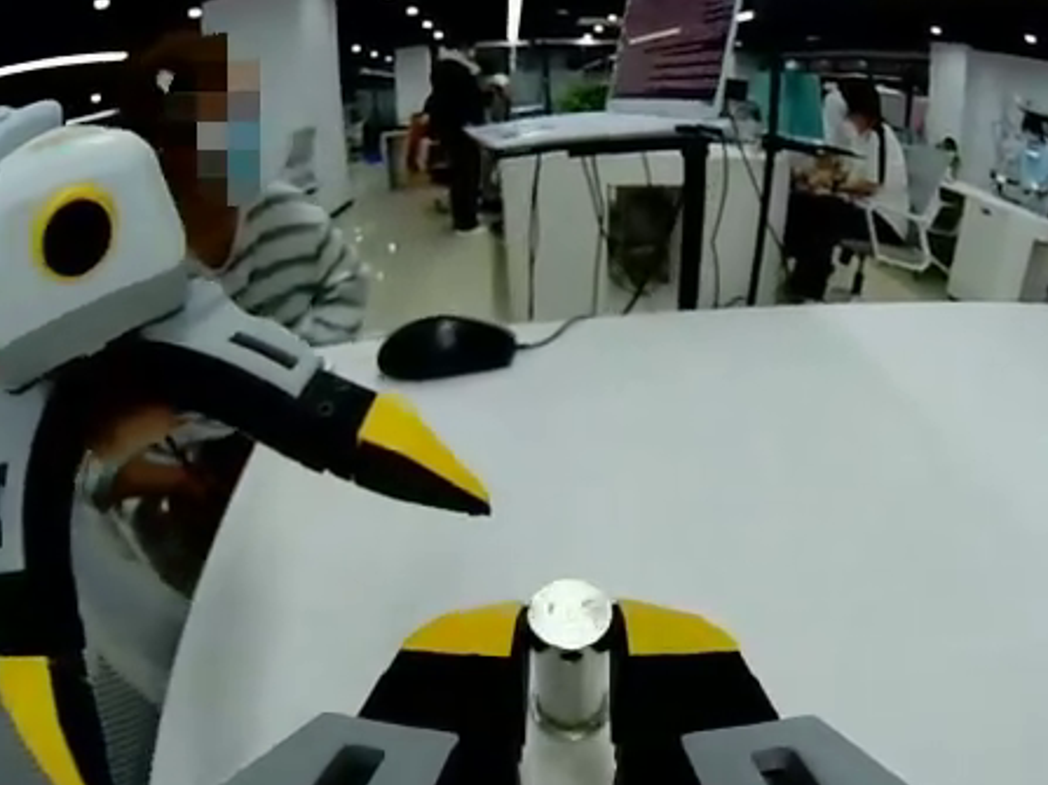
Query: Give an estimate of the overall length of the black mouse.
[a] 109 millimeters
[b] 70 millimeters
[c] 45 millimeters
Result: [a]
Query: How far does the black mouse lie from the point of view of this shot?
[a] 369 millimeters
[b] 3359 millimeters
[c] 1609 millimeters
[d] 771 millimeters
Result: [a]
